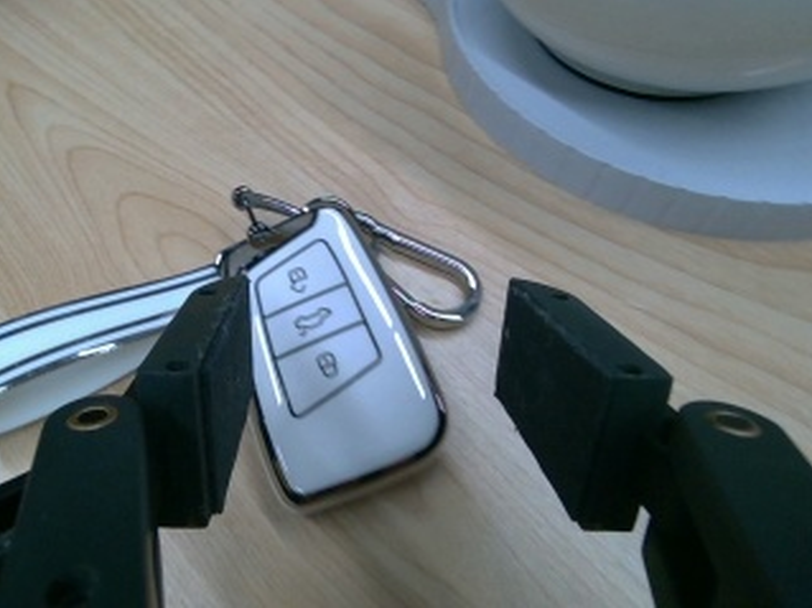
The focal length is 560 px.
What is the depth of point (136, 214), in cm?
16.7
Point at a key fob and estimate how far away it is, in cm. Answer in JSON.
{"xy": [350, 421], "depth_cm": 11.6}
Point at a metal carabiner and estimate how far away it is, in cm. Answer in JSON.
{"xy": [439, 260], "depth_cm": 15.1}
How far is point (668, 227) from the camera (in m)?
0.156
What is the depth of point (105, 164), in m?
0.178
